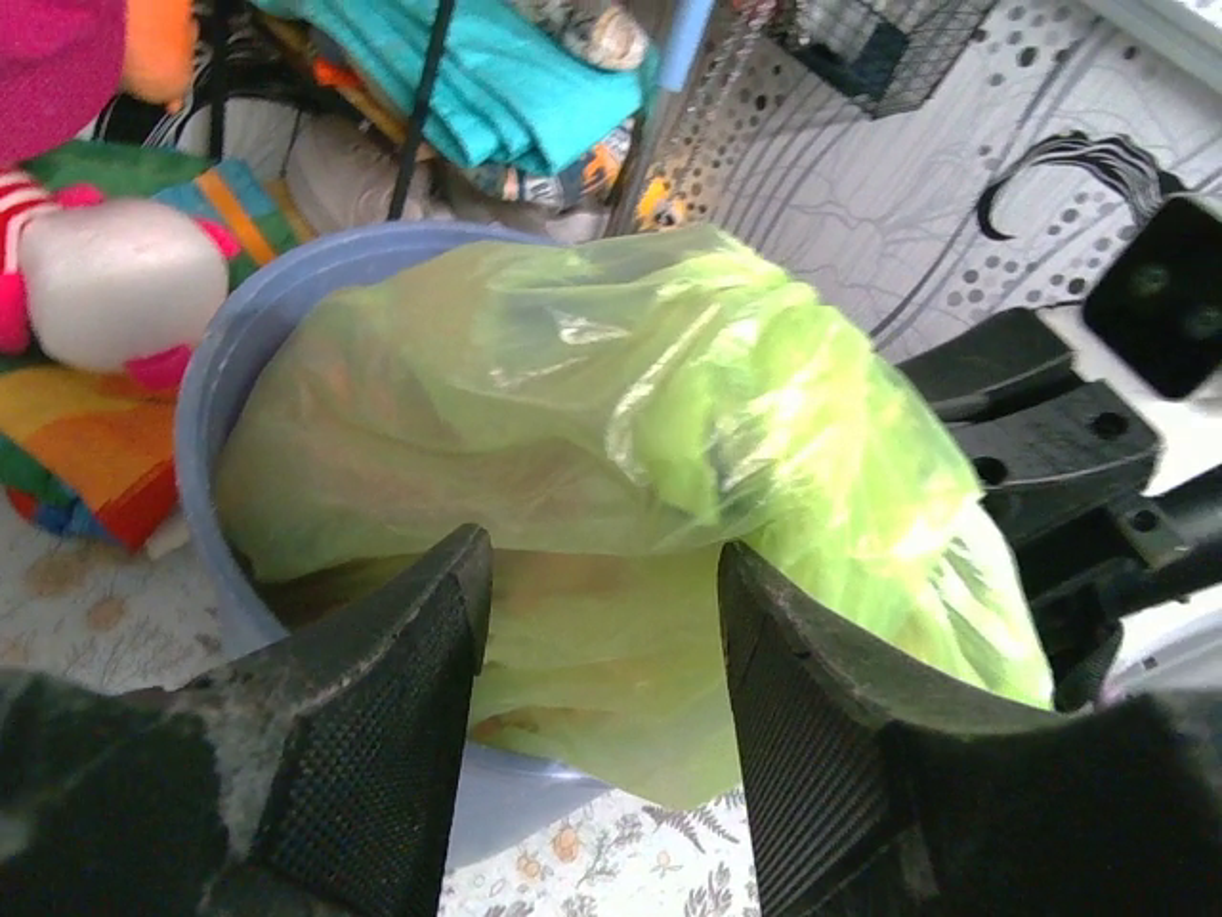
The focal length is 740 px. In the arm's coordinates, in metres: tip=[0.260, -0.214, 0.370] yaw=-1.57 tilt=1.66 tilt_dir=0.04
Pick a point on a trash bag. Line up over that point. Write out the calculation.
Trash bag: pixel (638, 402)
Going straight down, the gripper lands at: (602, 548)
Offset right in the picture ≈ -0.003 m
Offset up in the picture ≈ 0.016 m
Picture right, in the arm's axes = (cos(yaw), sin(yaw)) = (cos(-1.57), sin(-1.57)) = (0.001, -1.000)
Picture up, in the arm's axes = (-sin(yaw), cos(yaw)) = (1.000, 0.001)
Move = offset right × picture right + offset up × picture up = -0.003 × (0.001, -1.000) + 0.016 × (1.000, 0.001) = (0.016, 0.003) m
New position = tip + move = (0.260, -0.214) + (0.016, 0.003) = (0.276, -0.211) m
Distance to move = √(0.016² + 0.003²) = 0.016 m
Lined up before the move (within 0.02 m)? 0.016 < 0.02, so yes
